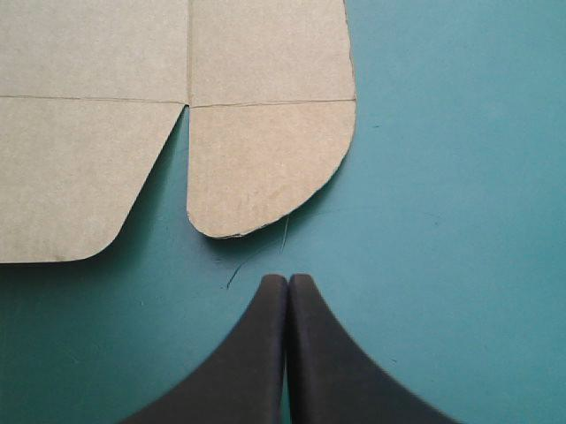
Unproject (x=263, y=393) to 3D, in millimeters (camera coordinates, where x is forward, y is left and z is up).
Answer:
(66, 3, -31)

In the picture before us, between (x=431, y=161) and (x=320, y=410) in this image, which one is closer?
(x=320, y=410)

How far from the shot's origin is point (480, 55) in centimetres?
25.2

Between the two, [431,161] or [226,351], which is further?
[431,161]

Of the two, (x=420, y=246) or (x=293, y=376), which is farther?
(x=420, y=246)

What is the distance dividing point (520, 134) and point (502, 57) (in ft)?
0.16

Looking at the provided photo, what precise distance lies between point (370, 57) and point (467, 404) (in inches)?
7.17

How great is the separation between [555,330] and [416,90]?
0.14 meters

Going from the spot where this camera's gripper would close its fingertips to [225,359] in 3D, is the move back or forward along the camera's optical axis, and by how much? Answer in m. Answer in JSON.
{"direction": "back", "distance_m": 0.045}

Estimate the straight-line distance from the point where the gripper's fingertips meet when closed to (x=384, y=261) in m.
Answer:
0.10

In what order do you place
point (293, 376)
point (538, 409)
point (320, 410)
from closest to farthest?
point (320, 410) → point (293, 376) → point (538, 409)

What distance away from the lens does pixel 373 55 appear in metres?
0.25

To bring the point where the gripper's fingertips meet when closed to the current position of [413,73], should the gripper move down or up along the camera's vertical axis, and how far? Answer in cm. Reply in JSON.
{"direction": "up", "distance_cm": 9.9}

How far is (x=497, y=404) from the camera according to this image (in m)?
0.19

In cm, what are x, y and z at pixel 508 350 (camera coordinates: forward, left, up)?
(19.9, -10.2, -7.2)

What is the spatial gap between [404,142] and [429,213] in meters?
0.04

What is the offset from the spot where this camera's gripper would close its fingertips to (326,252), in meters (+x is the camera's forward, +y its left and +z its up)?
(0.092, -0.021, 0.002)

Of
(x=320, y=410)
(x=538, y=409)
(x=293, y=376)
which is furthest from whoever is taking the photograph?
(x=538, y=409)

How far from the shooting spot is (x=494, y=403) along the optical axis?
0.630 ft

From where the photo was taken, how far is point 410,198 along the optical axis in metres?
0.22

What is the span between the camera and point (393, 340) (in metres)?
0.20

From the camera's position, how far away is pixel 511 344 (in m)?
0.20

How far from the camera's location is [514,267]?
0.21m

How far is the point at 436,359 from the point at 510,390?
0.110 ft

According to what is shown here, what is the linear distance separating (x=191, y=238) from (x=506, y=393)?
6.23 inches

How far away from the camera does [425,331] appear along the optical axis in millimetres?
202

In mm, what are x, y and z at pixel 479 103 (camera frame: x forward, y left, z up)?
(241, -108, 48)
